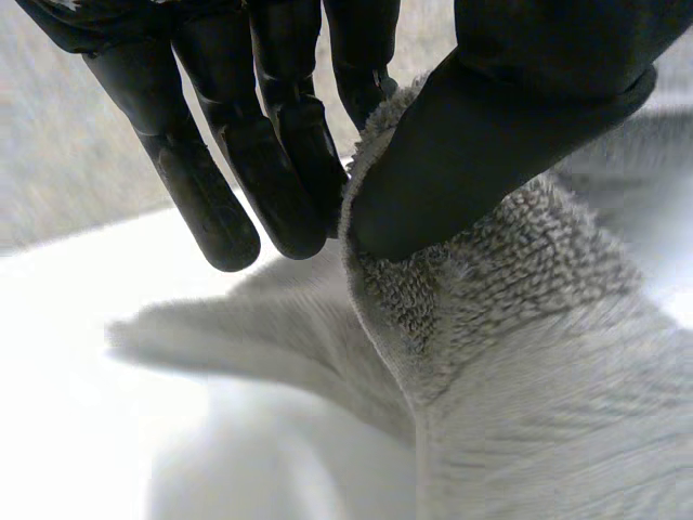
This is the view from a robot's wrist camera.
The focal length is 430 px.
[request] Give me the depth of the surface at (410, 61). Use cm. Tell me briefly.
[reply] From the lens, the surface at (410, 61) is about 72.0 centimeters away.
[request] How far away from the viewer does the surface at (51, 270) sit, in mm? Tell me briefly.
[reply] Looking through the camera, the surface at (51, 270) is about 466 millimeters away.
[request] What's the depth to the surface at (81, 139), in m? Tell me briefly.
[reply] The surface at (81, 139) has a depth from the camera of 0.546 meters.
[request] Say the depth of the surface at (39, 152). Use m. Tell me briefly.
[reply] The depth of the surface at (39, 152) is 0.530 meters.
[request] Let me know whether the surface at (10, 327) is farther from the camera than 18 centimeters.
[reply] Yes
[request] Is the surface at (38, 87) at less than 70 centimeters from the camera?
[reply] Yes
